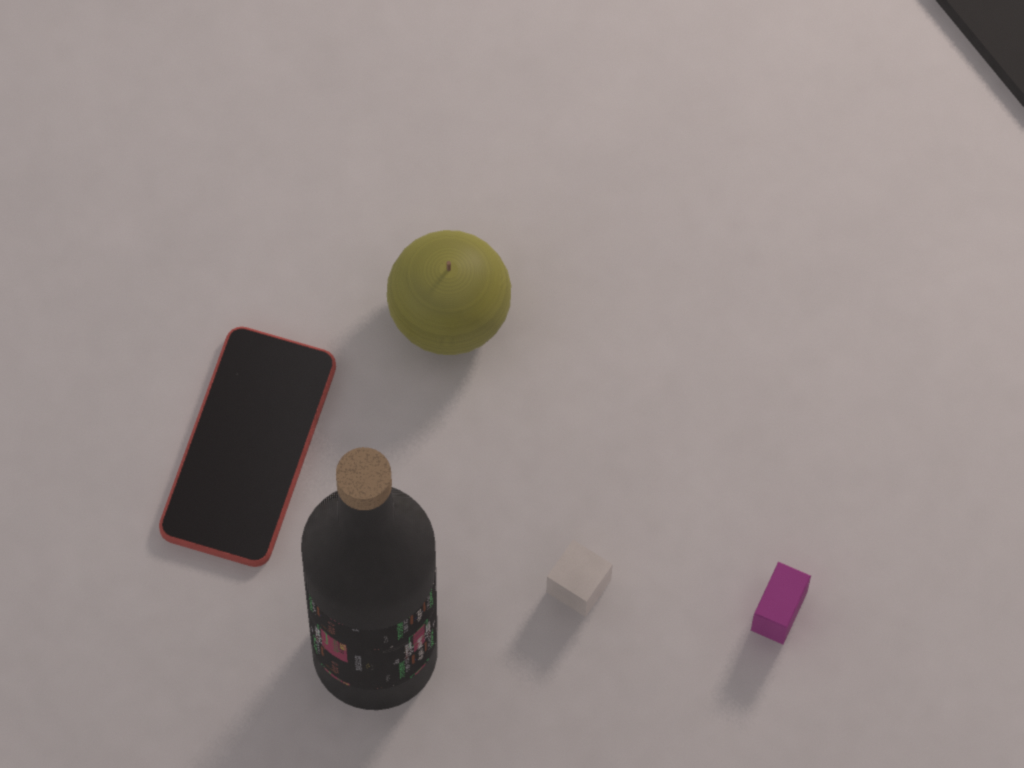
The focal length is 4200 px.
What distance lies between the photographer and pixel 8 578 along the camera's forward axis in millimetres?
2554

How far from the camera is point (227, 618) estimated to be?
8.352ft

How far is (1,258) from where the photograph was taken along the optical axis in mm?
2634

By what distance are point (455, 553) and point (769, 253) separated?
0.281 metres

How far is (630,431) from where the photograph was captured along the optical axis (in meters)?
2.594

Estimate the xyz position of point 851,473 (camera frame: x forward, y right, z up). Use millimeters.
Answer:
(2585, 209, -55)

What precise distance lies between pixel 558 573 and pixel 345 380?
19.2 centimetres

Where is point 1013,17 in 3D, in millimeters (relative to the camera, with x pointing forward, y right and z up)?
(2691, 322, 235)

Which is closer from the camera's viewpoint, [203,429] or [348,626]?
[348,626]

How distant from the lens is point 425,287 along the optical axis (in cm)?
255.5

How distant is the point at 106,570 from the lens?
2557mm

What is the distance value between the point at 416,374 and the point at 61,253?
0.781 ft

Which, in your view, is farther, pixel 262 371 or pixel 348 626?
pixel 262 371

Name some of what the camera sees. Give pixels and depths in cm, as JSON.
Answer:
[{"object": "phone", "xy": [247, 446], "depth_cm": 257.9}, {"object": "block", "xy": [780, 603], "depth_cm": 251.9}]

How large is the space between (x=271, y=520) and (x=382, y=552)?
0.250 m

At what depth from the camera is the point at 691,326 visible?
262.1cm

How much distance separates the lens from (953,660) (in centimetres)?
254.0
